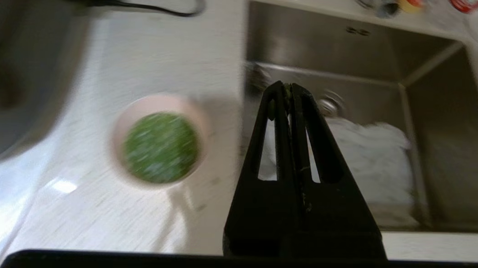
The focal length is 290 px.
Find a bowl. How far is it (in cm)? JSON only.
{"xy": [162, 103], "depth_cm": 40.4}
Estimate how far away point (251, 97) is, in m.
0.690
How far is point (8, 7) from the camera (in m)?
0.278
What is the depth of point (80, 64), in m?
0.433
